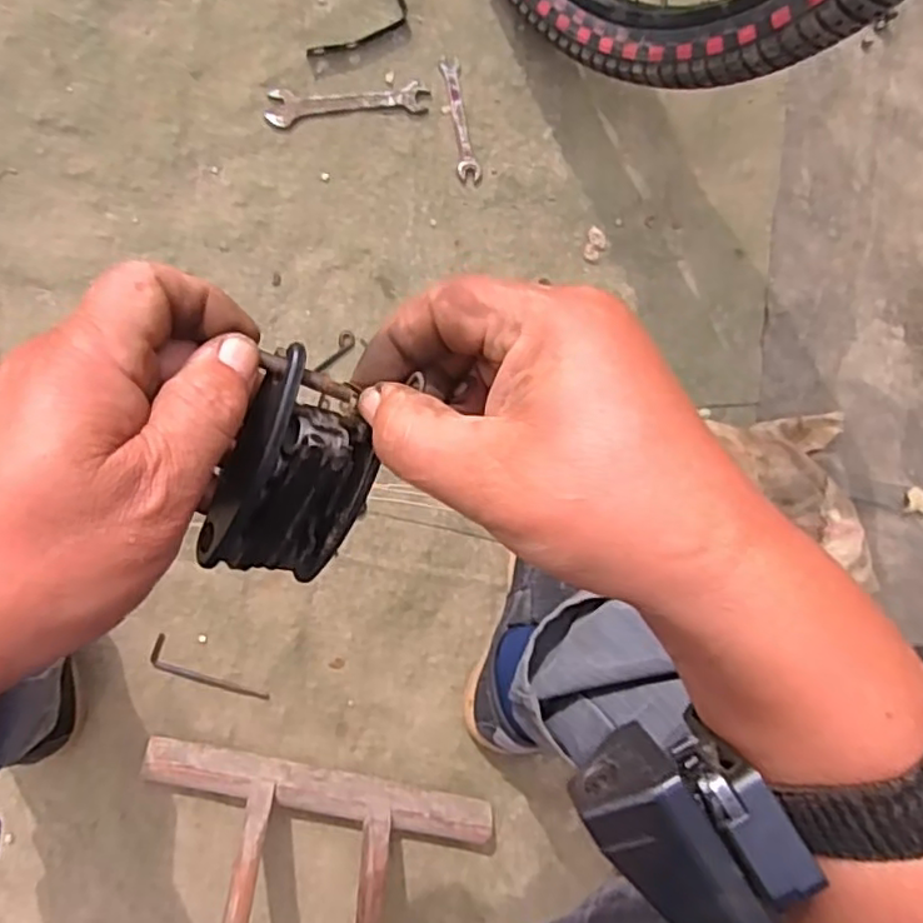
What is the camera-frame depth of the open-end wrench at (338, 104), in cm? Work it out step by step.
Opposite edges: (264, 111), (429, 100)
Physical size across the view ≈ 15.4 cm
Size in pixels = sqrt((429 - 264)^2 + (111 - 100)^2) = 165 px
Focal length ≈ 730 px
Depth = focal length * physical size / size in pixels = 730 * 15.4 / 165 = 68.1 cm
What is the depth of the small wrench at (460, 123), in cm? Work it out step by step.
Opposite edges: (446, 60), (472, 186)
Physical size across the view ≈ 12.3 cm
Size in pixels = sqrt((472 - 446)^2 + (186 - 60)^2) = 129 px
Depth = focal length * physical size / size in pixels = 730 * 12.3 / 129 = 69.6 cm
